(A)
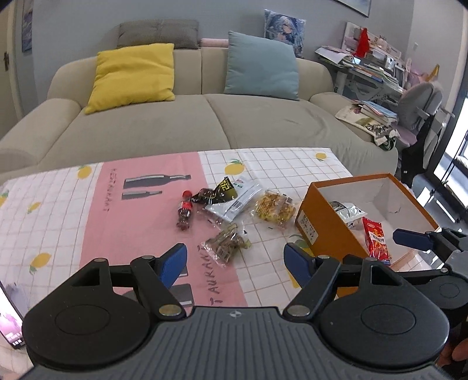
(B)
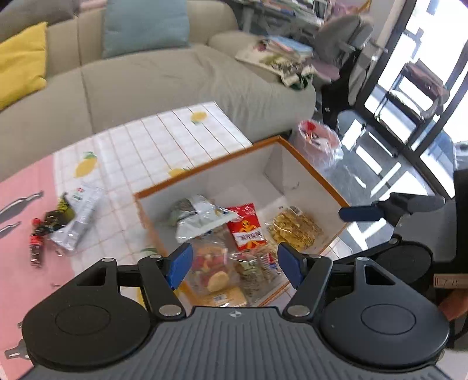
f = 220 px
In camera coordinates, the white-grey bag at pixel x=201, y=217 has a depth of 13.2 in.
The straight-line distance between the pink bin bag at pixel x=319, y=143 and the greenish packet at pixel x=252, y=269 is 33.2 in.
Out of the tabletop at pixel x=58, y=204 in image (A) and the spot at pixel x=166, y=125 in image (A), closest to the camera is the tabletop at pixel x=58, y=204 in image (A).
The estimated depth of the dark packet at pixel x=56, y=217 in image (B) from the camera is 11.8 in.
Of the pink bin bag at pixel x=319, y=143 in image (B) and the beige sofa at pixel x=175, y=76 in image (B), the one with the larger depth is the pink bin bag.
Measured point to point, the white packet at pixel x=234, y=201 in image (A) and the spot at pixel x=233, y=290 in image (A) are 7.4 in apart.
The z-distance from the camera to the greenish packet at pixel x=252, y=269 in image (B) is 12.2 in.
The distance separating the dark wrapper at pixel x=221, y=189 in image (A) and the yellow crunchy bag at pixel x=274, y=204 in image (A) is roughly 4.7 in.
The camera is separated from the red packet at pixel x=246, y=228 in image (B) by 14.6 in.
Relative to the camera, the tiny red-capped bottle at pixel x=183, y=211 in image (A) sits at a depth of 17.0 in.
